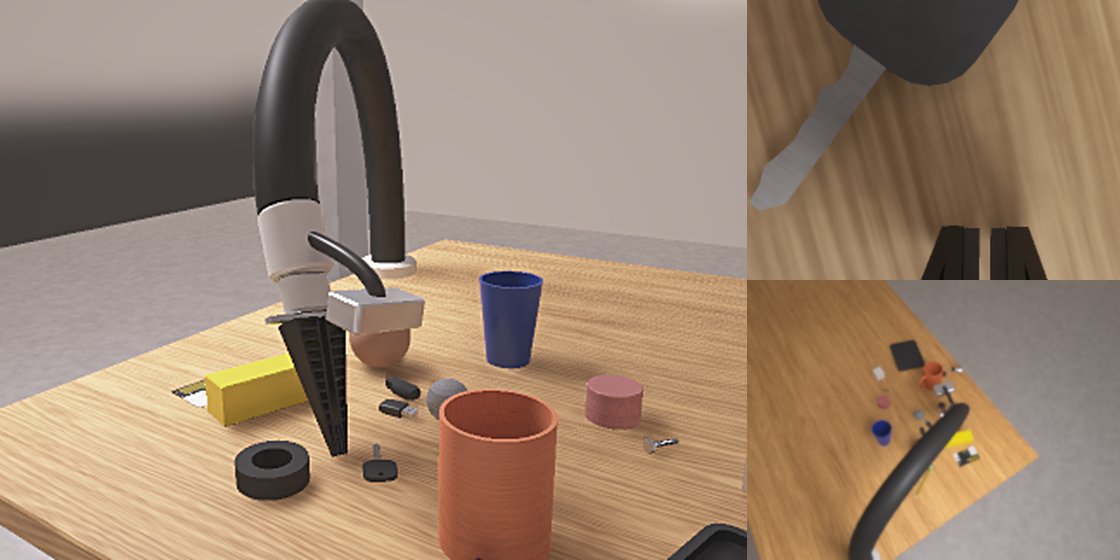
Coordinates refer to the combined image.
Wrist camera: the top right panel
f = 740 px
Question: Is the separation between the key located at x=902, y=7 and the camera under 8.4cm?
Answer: No

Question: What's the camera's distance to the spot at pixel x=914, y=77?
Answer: About 11.4cm from the camera.

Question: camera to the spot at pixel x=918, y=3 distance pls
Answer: Approximately 11.2cm.

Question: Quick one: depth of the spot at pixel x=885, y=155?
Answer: Roughly 11.8cm from the viewpoint.

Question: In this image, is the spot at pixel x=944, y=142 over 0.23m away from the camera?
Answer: No

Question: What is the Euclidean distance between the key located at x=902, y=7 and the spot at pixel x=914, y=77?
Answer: Close to 1.1cm.

